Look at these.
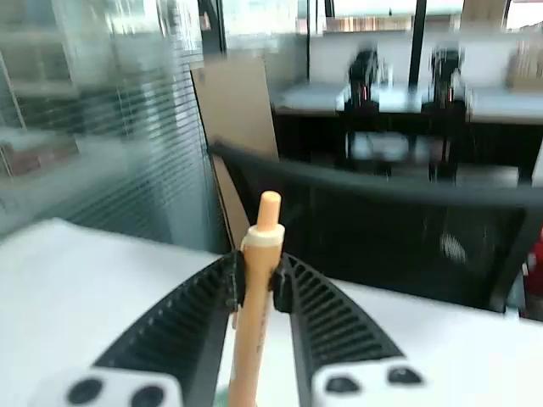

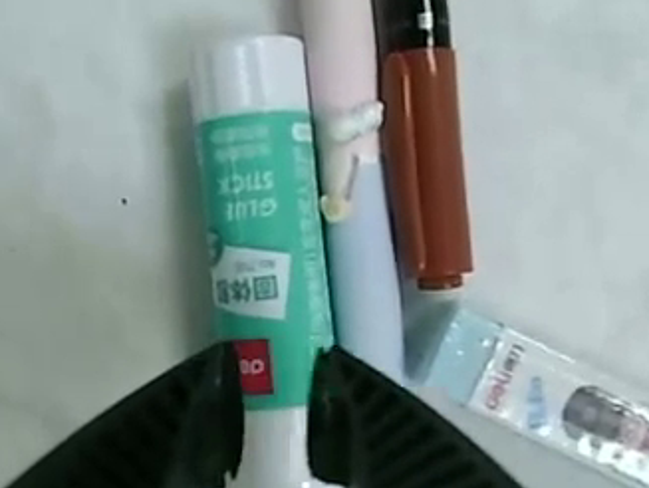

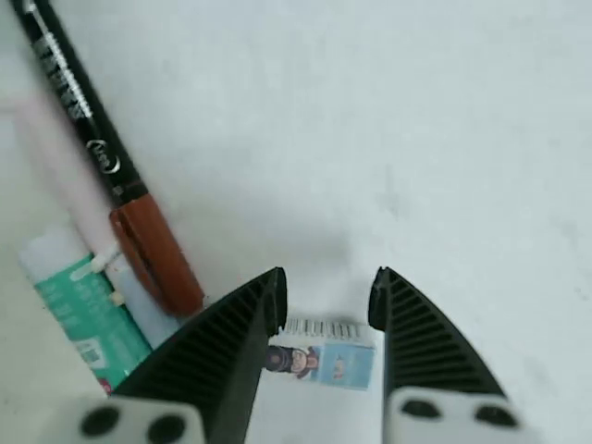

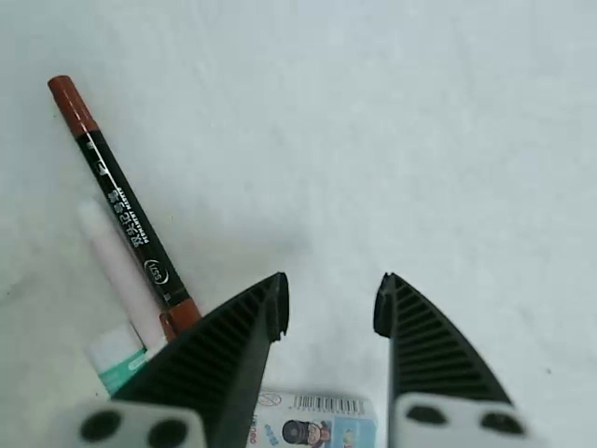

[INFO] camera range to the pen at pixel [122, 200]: 17 cm
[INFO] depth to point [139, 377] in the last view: 9 cm
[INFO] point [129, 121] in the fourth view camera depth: 19 cm
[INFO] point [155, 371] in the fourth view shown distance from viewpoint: 9 cm
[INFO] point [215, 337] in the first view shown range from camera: 10 cm
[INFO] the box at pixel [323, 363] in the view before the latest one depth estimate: 15 cm
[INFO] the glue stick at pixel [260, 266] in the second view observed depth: 16 cm
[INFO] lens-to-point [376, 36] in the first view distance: 192 cm
